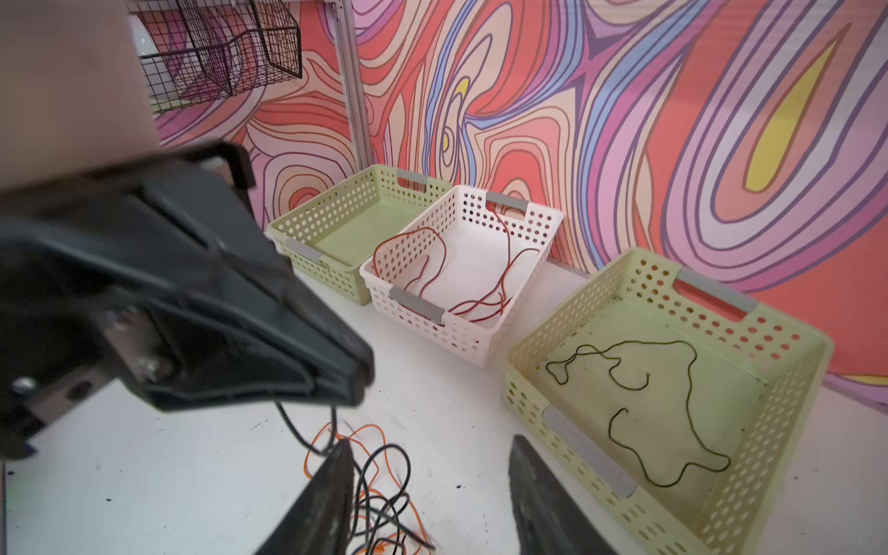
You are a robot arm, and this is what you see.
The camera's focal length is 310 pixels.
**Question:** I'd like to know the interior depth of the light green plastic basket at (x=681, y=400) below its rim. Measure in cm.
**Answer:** 8.0

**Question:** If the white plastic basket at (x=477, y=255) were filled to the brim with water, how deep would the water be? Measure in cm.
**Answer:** 8.0

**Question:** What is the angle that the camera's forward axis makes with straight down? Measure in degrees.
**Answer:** 49

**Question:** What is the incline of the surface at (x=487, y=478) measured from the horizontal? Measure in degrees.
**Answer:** 0

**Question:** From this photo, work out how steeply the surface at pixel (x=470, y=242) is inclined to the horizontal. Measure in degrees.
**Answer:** 2

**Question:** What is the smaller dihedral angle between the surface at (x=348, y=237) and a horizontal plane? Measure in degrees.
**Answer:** 3

